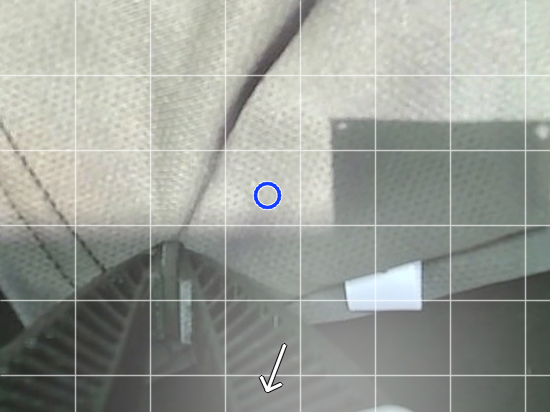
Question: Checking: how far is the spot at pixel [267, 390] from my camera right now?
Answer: 8.9 cm

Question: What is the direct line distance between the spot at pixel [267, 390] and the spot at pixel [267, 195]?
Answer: 4.7 cm

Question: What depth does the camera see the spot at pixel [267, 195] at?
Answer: 12.6 cm

